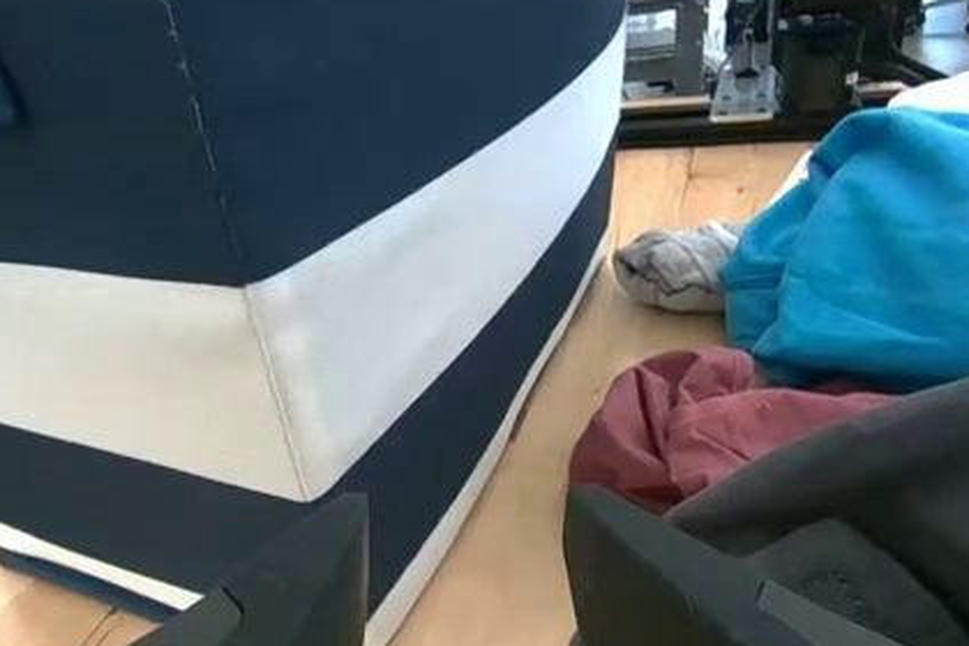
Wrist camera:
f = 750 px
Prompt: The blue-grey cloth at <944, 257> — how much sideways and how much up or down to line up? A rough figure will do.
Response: 19 centimetres to the right, then 1 centimetre up.

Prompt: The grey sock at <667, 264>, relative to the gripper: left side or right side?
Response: Right.

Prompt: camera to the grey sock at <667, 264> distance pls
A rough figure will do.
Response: 41 centimetres.

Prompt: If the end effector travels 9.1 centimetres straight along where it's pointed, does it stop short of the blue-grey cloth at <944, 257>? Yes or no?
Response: Yes.

